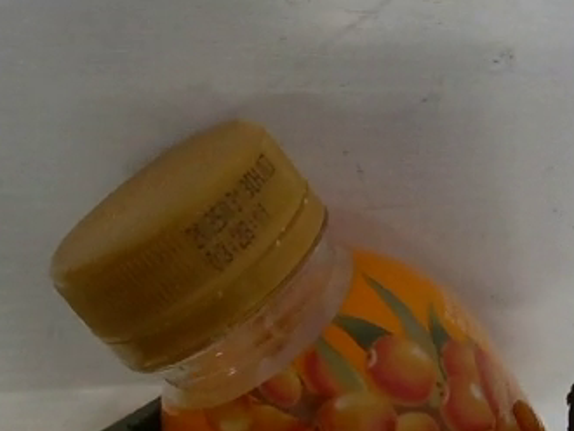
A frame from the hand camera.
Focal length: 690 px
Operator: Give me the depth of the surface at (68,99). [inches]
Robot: 4.7 in
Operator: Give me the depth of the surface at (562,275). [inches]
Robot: 6.1 in
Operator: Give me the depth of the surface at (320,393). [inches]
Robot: 3.7 in
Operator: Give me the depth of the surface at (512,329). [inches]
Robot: 6.3 in
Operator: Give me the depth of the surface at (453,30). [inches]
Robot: 4.8 in
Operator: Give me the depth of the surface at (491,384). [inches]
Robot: 4.2 in
